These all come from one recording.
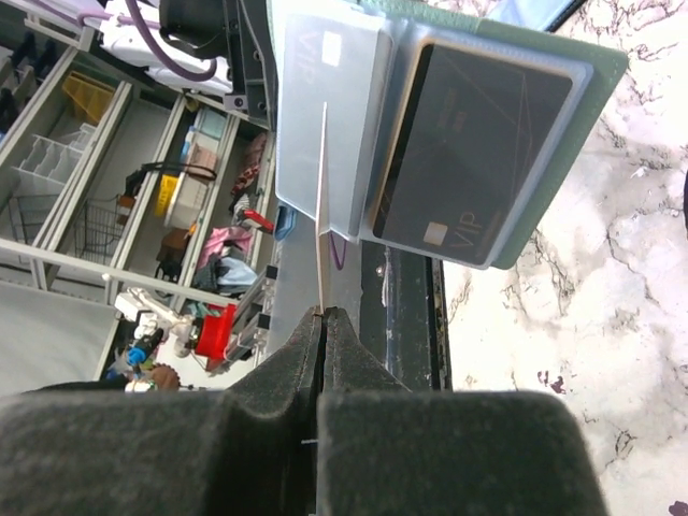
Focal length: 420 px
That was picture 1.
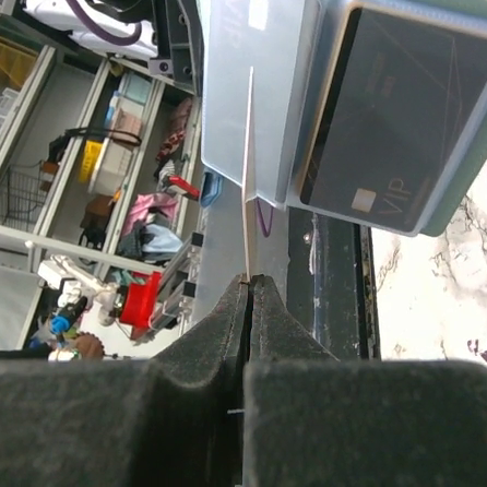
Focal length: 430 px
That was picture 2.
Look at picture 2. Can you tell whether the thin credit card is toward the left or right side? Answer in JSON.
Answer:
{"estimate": "right"}
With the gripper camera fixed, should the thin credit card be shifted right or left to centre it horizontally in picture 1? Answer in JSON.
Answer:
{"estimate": "left"}
